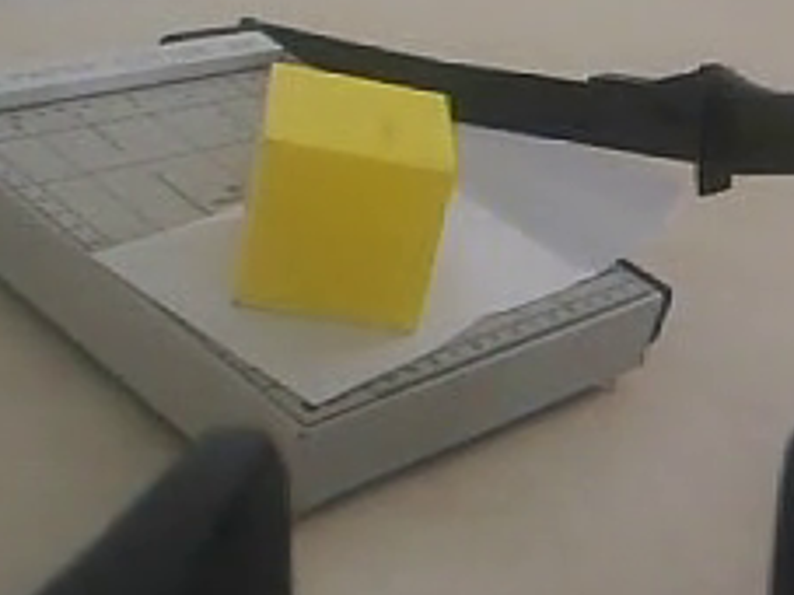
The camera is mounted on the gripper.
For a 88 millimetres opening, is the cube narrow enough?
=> Yes
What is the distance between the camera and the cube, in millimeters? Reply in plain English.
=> Looking through the camera, the cube is about 521 millimetres away.
